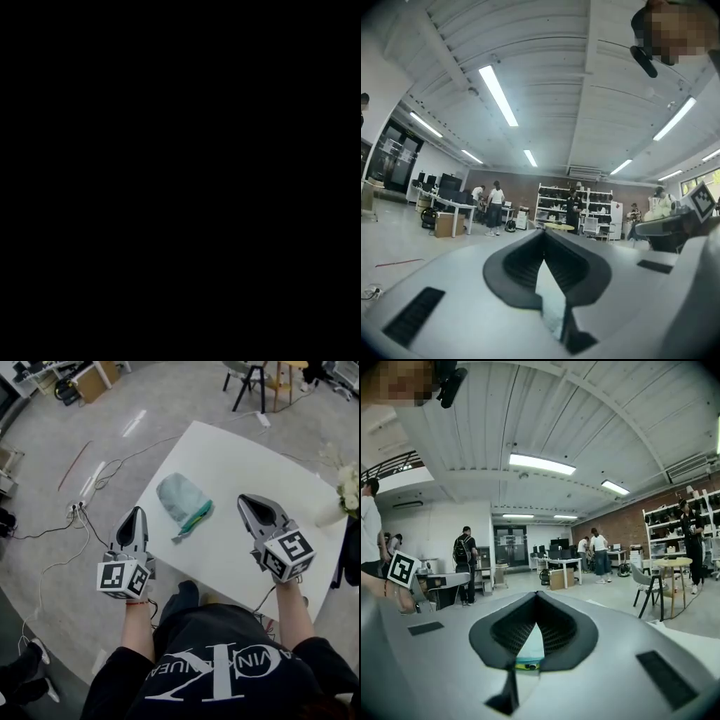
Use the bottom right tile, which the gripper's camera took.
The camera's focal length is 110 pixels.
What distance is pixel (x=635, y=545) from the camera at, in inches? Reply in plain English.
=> The depth of pixel (x=635, y=545) is 119.0 inches.
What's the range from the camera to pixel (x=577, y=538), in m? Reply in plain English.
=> The distance between the lens and pixel (x=577, y=538) is 6.121 metres.
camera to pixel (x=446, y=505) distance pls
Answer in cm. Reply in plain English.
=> In this image, the depth of pixel (x=446, y=505) is roughly 251.7 centimetres.
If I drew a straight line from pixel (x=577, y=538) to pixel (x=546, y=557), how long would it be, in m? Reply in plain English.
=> The estimated distance from pixel (x=546, y=557) to pixel (x=577, y=538) is 3.137 metres.
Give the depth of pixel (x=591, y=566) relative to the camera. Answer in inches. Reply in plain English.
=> Pixel (x=591, y=566) appears at a camera distance of 163.1 inches.
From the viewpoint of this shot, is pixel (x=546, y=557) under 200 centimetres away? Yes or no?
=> no
